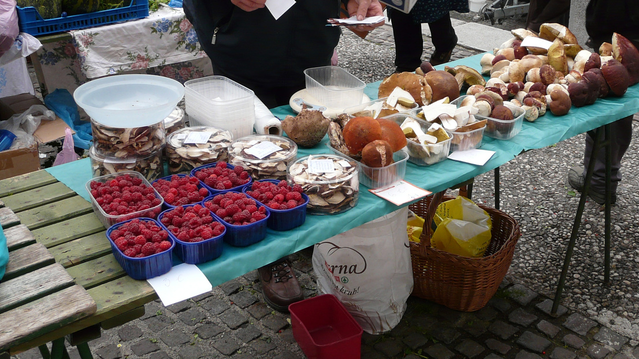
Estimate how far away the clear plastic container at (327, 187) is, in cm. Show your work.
Edge pixels: (287, 180), (358, 180)
True span ≈ 21.7 cm
Apparent span = 358 − 287 = 71 px
Focal length ≈ 640 px
Depth = focal length × true span ÷ apparent span = 640 × 21.7 ÷ 71 = 195.6 cm
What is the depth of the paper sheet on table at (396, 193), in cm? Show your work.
Edge pixels: (369, 189), (430, 192)
True span ≈ 20.0 cm
Apparent span = √((430 − 369)² + (192 − 189)²) = 61 px
Depth = focal length × true span ÷ apparent span = 640 × 20.0 ÷ 61 = 209.8 cm
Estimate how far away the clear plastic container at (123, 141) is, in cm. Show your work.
Edge pixels: (93, 138), (165, 140)
True span ≈ 21.4 cm
Apparent span = √((165 − 93)² + (140 − 138)²) = 72 px
Depth = focal length × true span ÷ apparent span = 640 × 21.4 ÷ 72 = 190.2 cm
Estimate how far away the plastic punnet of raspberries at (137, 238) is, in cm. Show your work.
Edge pixels: (110, 238), (168, 238)
True span ≈ 14.8 cm
Apparent span = 168 − 110 = 58 px
Depth = focal length × true span ÷ apparent span = 640 × 14.8 ÷ 58 = 163.3 cm
